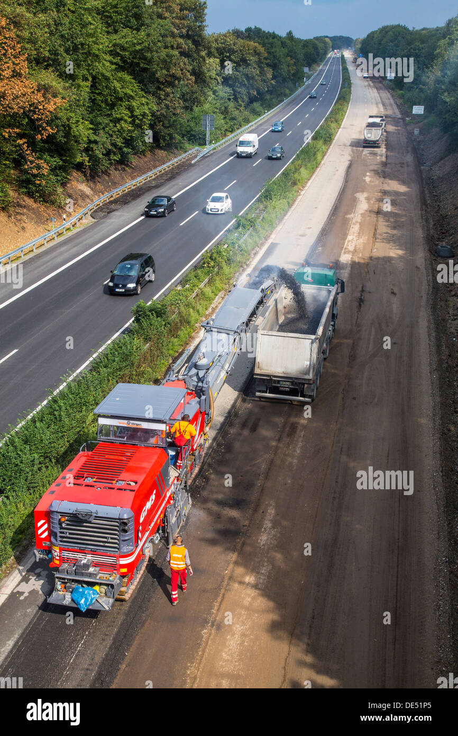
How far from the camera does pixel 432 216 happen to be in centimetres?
3800

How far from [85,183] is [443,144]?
33.2 m

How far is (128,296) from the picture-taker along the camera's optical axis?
27281mm

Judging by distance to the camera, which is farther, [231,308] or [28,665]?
[231,308]

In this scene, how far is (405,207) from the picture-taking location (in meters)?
39.8

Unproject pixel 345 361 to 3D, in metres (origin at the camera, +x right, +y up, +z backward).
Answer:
(4.38, 0.23, -21.30)

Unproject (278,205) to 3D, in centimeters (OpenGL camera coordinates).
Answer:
(335, 1090, -3806)

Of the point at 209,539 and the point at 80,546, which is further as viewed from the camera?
the point at 209,539

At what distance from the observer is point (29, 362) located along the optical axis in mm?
21266

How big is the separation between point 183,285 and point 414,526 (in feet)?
54.2

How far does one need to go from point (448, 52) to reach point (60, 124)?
4039 centimetres

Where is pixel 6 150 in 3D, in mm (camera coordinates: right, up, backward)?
(-12566, 12268, -32000)

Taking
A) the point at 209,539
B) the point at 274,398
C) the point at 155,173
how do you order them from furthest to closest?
1. the point at 155,173
2. the point at 274,398
3. the point at 209,539

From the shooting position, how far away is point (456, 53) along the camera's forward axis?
49969 millimetres

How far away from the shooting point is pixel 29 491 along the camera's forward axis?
13.8m

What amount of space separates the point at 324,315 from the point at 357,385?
110 inches

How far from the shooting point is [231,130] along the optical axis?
7031cm

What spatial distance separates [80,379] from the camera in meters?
17.6

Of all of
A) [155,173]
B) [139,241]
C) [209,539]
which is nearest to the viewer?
[209,539]

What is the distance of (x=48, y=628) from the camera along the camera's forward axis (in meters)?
11.1

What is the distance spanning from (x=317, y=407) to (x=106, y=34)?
38.3m

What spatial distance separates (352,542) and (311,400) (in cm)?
599
